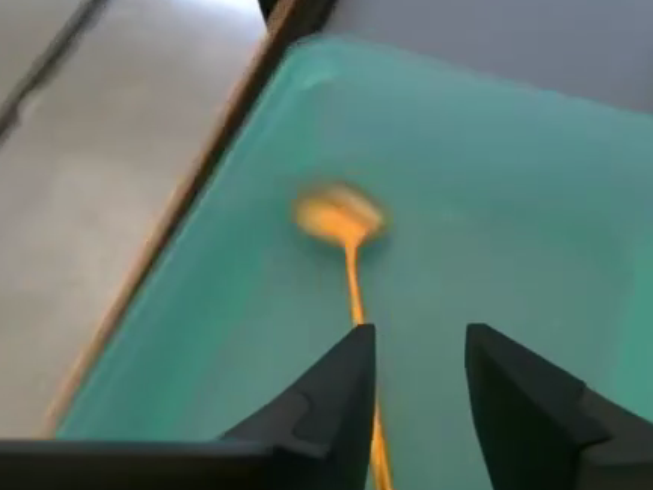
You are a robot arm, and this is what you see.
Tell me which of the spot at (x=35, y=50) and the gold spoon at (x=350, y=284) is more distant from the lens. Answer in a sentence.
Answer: It's the spot at (x=35, y=50).
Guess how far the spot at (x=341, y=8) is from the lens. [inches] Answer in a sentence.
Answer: The spot at (x=341, y=8) sits about 12.6 inches away.
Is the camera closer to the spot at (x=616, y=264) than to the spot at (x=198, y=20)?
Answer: yes
